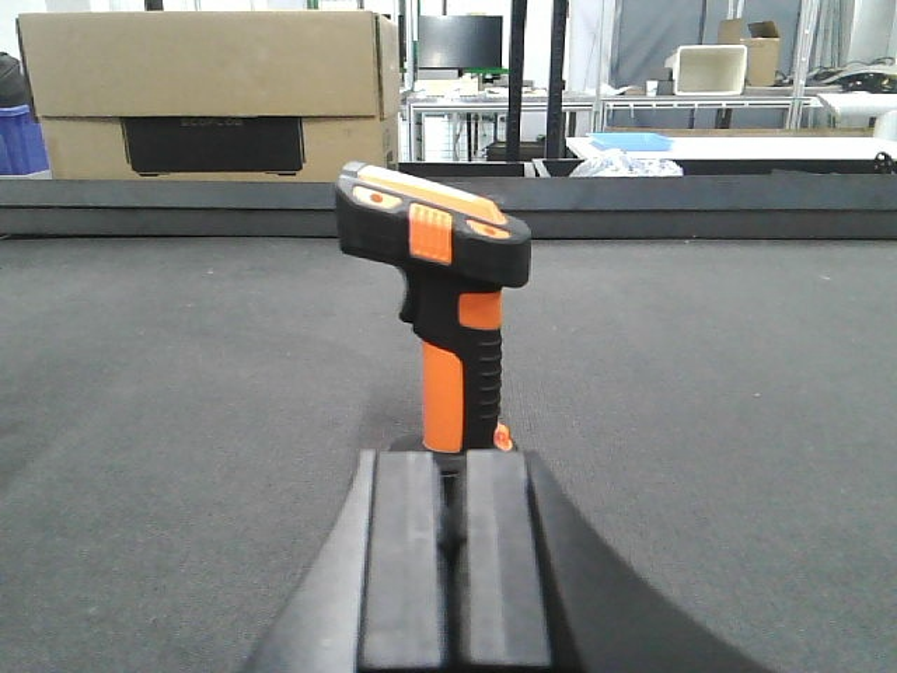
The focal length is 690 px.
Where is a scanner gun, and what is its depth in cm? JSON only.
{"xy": [444, 300], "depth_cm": 35.6}
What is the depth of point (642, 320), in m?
0.666
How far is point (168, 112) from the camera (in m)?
0.970
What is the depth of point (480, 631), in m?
0.077
